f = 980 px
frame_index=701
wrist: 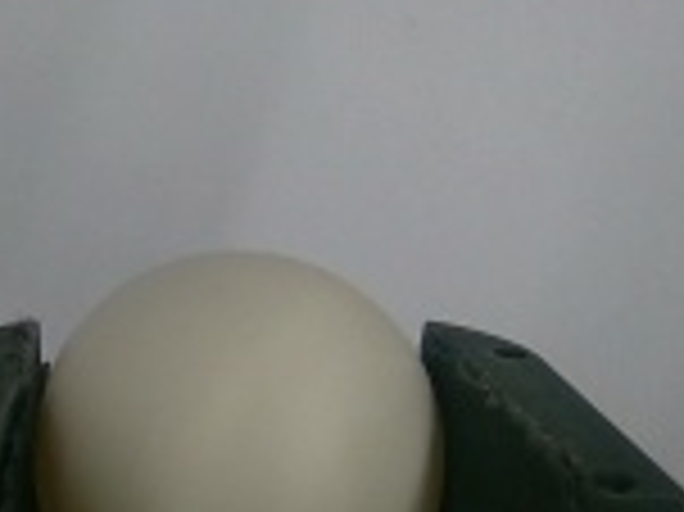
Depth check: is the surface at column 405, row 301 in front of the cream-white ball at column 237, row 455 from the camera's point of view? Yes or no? no
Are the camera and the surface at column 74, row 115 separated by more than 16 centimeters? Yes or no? yes
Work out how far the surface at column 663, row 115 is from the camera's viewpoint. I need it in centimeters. It's roughly 28.4 centimeters from the lens.
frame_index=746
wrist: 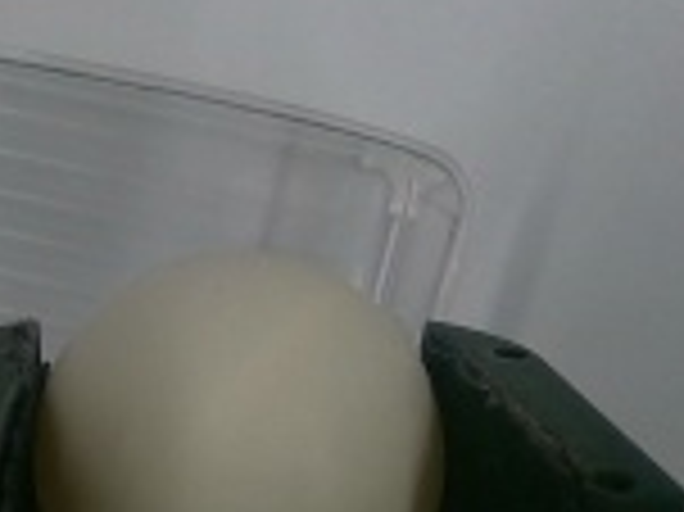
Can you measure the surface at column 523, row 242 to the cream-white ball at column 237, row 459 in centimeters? That's roughly 19.2 centimeters.
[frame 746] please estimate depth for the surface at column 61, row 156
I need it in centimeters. I'd estimate 24.5 centimeters.
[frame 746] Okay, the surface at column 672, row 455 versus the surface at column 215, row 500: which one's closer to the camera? The surface at column 215, row 500 is closer.
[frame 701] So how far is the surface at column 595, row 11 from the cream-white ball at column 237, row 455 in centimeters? Estimated: 24.3 centimeters.
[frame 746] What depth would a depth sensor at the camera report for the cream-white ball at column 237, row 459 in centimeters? The cream-white ball at column 237, row 459 sits about 7.1 centimeters away.
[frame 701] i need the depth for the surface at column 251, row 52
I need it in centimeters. I'd estimate 28.6 centimeters.
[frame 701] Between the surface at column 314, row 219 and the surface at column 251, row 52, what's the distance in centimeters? I get 5.2 centimeters.
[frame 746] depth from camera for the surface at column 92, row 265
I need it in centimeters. Somewhere near 24.9 centimeters.
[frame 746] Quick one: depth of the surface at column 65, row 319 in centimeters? Approximately 25.1 centimeters.
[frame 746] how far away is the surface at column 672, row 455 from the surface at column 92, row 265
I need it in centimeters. Roughly 15.5 centimeters.
